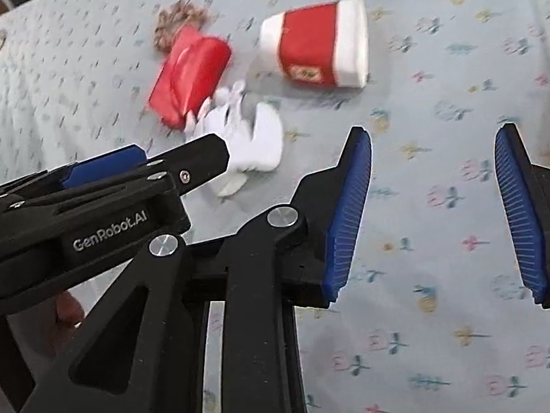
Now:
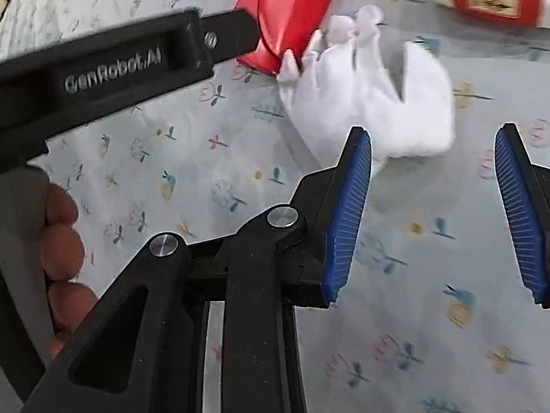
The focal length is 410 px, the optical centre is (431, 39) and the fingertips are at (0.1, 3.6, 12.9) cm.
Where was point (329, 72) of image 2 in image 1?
[209, 124]
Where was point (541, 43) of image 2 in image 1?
[344, 96]
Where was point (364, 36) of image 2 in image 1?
[234, 100]
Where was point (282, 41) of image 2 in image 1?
[187, 107]
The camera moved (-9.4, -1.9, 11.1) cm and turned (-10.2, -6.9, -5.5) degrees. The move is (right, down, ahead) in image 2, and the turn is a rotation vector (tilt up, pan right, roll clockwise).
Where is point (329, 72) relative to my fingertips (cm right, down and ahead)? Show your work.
In image 1: (209, 124)
Lens distortion: too large to triangulate
Estimated depth ≈ 20.6 cm
Right of the camera ≈ -5.3 cm
Down from the camera ≈ 1.7 cm
Offset = (right, down, depth) − fingertips = (-5.3, 1.7, 20.6) − (0.1, 3.6, 12.9) = (-5.4, -1.9, 7.7) cm
Is that point where the fingertips would close? no
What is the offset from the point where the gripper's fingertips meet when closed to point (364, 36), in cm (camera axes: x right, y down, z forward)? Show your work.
In image 1: (234, 100)
Lens distortion: too large to triangulate
Estimated depth ≈ 22.9 cm
Right of the camera = (x − centre x) × depth / focal length = (364 − 431) × 22.9 / 410 = -3.7 cm
Down from the camera = (y − centre y) × depth / focal length = (36 − 39) × 22.9 / 410 = -0.2 cm
Offset = (right, down, depth) − fingertips = (-3.7, -0.2, 22.9) − (0.1, 3.6, 12.9) = (-3.8, -3.8, 10.0) cm
Is that point where the fingertips would close? no
